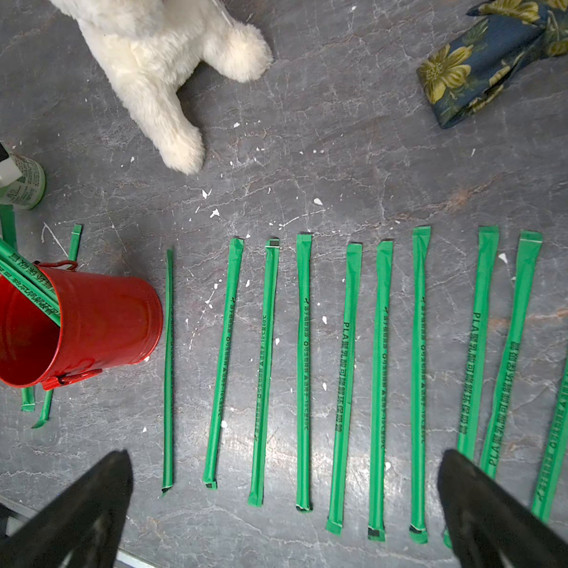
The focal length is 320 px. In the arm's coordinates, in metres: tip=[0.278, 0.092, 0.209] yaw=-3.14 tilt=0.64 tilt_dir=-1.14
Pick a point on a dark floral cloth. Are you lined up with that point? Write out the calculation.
Dark floral cloth: at (491, 64)
Going straight down, the gripper lands at: (356, 371)
Offset right in the picture ~ 0.108 m
Offset up in the picture ~ 0.225 m
Picture right, in the arm's axes = (cos(yaw), sin(yaw)) = (cos(-3.14), sin(-3.14)) = (-1.000, -0.002)
Picture up, in the arm's axes = (-sin(yaw), cos(yaw)) = (0.002, -1.000)
Move = offset right * picture right + offset up * picture up = 0.108 * (-1.000, -0.002) + 0.225 * (0.002, -1.000) = (-0.108, -0.225) m
New position = tip + move = (0.278, 0.092) + (-0.108, -0.225) = (0.170, -0.133) m
Distance to move = sqrt((-0.108)**2 + (-0.225)**2) = 0.250 m
Lined up (within 0.02 m)? 0.250 >= 0.02, so no
